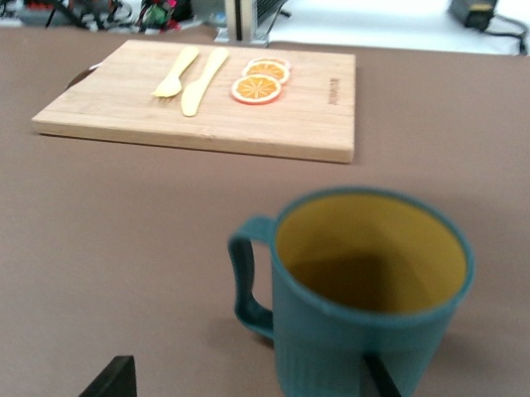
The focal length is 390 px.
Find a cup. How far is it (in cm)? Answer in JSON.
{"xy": [373, 269], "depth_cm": 19.5}
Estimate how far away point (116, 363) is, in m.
0.14
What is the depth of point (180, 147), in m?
0.38
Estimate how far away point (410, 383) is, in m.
0.17
